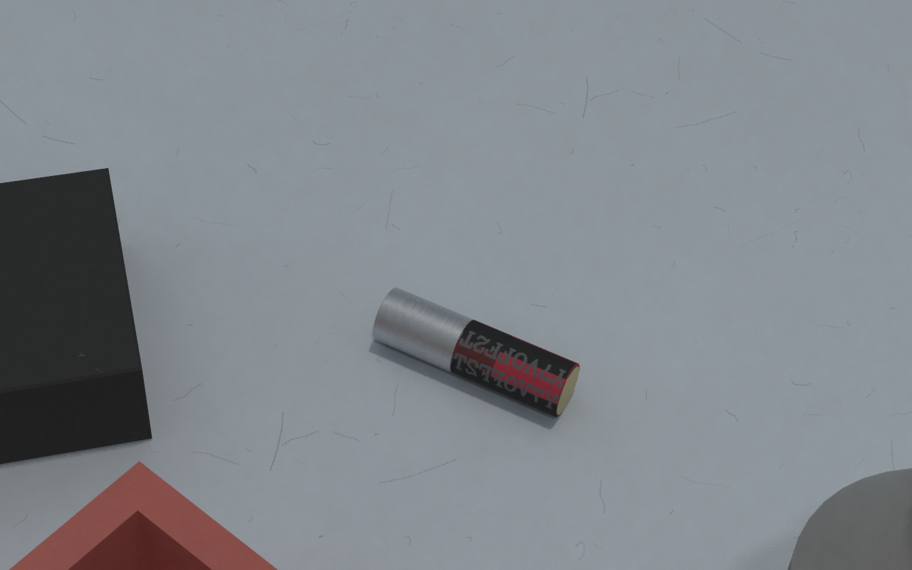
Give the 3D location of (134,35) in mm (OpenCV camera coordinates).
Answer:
(-121, -94, 679)

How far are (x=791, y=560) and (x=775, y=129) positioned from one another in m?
0.29

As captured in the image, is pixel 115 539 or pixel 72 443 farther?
pixel 72 443

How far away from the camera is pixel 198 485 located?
54.7 centimetres

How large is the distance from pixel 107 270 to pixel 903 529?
27.7 cm

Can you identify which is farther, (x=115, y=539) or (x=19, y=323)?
(x=19, y=323)

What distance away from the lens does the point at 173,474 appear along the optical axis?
549 millimetres

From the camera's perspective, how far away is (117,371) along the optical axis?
530mm

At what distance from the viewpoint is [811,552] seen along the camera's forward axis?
15.44 inches

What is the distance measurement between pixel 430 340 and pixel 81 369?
10.9cm

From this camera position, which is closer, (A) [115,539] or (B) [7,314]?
(A) [115,539]

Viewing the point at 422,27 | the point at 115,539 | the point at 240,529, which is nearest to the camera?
the point at 115,539

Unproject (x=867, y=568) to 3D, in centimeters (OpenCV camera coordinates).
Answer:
(8.5, 5.9, 37.5)

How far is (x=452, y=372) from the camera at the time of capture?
573 mm

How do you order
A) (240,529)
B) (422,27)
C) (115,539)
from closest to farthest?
(115,539), (240,529), (422,27)

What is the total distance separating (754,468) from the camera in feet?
1.84

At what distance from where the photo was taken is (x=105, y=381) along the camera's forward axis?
531 mm

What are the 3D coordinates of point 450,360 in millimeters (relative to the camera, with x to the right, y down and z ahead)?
(-2, 24, 568)

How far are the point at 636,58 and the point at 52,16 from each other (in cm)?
22.2

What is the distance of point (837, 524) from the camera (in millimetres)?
391

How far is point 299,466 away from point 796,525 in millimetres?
152

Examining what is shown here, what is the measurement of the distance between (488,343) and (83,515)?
0.522 feet

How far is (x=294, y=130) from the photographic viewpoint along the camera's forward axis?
649mm
